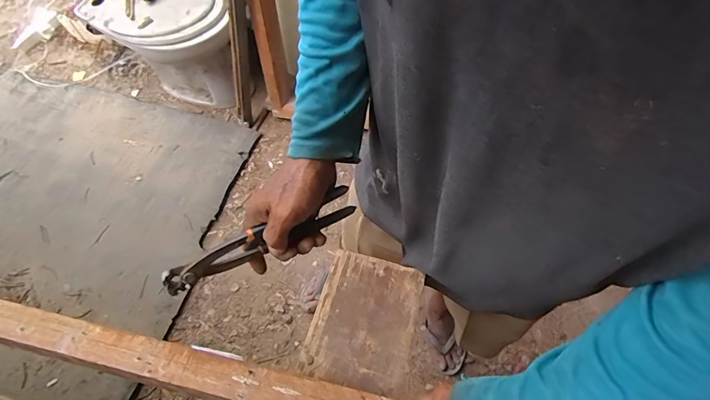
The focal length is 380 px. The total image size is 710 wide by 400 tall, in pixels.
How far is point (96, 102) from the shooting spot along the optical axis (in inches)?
67.29

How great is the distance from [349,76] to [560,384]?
335 mm

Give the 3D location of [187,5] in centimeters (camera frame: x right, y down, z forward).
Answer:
(-58.5, -67.9, 134.0)

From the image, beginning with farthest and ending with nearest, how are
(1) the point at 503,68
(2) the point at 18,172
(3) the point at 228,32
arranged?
(2) the point at 18,172, (3) the point at 228,32, (1) the point at 503,68

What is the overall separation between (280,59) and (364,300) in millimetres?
1197

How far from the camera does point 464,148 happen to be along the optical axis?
0.281m

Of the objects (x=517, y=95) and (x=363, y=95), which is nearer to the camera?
(x=517, y=95)

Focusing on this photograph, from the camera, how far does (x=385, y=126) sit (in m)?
0.423

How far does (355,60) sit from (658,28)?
0.286 m

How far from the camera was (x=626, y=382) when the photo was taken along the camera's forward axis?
27.7 cm

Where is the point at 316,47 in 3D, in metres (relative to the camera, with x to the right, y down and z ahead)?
(-0.039, -0.153, 0.384)

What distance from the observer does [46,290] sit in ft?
4.349

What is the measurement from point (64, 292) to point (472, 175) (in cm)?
153.0

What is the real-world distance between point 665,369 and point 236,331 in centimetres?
116.1

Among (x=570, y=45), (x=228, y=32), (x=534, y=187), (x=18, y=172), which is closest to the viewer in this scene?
(x=570, y=45)

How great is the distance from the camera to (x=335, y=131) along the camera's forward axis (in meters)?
0.404

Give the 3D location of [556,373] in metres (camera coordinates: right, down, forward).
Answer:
(0.160, 0.138, 0.304)

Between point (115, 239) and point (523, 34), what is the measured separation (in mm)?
1543

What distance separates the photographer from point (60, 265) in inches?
53.84

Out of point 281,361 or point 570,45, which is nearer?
point 570,45

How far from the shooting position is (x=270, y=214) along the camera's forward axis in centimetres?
39.6

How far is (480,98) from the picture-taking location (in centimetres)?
23.8
